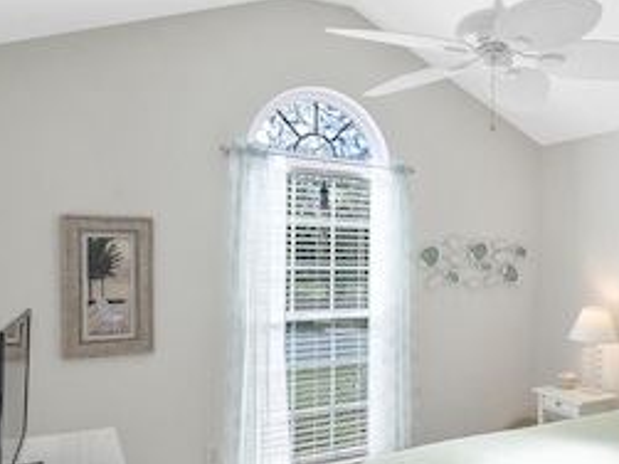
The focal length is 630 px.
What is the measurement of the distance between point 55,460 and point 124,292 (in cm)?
120

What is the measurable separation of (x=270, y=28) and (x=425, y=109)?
1029mm

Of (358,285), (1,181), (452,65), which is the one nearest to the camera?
(452,65)

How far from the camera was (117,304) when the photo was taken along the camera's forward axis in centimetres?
346

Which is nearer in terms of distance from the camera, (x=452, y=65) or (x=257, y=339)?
(x=452, y=65)

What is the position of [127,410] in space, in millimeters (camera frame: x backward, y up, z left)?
(-3464, -903, 837)

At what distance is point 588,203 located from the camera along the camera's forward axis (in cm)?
393

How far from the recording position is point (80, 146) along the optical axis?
3.42 metres

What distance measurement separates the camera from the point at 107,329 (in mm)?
3441

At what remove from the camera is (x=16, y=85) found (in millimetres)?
3359

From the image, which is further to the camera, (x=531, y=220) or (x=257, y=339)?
(x=531, y=220)

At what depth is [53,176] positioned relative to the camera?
3.39 m

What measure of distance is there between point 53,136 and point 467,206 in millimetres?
2325

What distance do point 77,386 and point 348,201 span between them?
1693 mm

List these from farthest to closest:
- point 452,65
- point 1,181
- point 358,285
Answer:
1. point 358,285
2. point 1,181
3. point 452,65

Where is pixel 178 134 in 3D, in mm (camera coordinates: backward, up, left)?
(-3561, 485, 597)

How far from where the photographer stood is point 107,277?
3.44m

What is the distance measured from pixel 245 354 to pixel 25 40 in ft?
5.84

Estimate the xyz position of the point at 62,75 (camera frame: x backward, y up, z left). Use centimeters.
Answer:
(-341, 72, 106)

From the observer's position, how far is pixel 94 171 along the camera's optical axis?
344cm

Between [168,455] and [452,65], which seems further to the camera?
[168,455]

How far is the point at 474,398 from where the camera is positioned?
4.16 meters

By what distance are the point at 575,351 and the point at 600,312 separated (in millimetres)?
520
